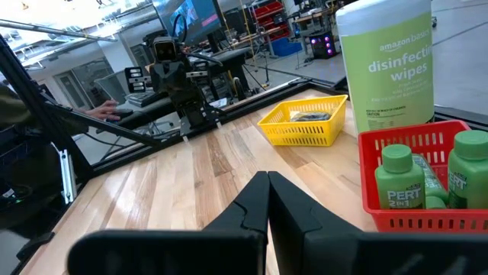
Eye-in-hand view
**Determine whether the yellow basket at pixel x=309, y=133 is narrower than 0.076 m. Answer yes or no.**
No

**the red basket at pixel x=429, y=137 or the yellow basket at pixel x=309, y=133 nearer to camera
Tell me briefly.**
Closer: the red basket

